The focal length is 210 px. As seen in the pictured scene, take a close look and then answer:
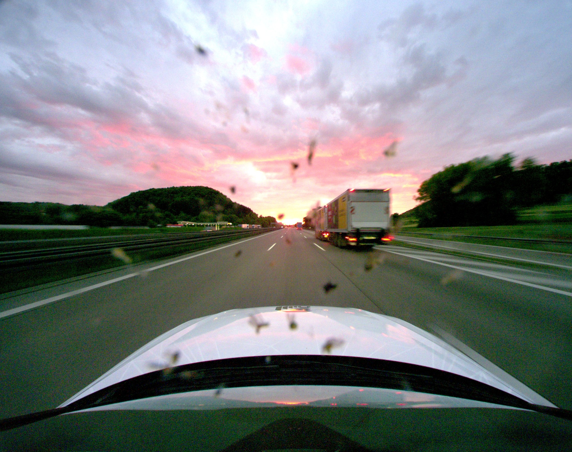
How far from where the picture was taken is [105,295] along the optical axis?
515cm

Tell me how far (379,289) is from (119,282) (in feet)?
23.7

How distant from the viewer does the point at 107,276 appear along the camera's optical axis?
708 cm

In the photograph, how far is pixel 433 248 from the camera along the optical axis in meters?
16.1

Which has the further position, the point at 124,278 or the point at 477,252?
the point at 477,252

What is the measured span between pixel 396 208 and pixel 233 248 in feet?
38.1

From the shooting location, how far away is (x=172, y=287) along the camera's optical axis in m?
5.65

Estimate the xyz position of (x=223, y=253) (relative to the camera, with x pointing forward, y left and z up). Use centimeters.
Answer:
(1312, 409, -176)

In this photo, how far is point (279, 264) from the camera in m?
9.09

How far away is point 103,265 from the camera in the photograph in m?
7.85

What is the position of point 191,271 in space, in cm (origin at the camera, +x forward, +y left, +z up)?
(779, 357, -168)

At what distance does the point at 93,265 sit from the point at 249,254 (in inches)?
274

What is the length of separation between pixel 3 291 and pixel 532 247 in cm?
3091

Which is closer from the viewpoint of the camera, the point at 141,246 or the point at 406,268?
the point at 406,268

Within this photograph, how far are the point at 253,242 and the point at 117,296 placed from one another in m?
17.9

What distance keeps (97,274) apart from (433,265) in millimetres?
12098

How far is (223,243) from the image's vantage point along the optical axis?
70.9 feet

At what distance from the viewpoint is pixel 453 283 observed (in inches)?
221

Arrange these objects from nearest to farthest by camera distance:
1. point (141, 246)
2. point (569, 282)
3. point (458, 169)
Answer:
point (569, 282) → point (141, 246) → point (458, 169)

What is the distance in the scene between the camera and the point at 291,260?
33.8ft

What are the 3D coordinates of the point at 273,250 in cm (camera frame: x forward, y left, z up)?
(1474, 111, -175)

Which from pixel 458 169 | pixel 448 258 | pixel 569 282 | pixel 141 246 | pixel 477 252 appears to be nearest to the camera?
pixel 569 282

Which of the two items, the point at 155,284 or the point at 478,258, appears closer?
the point at 155,284
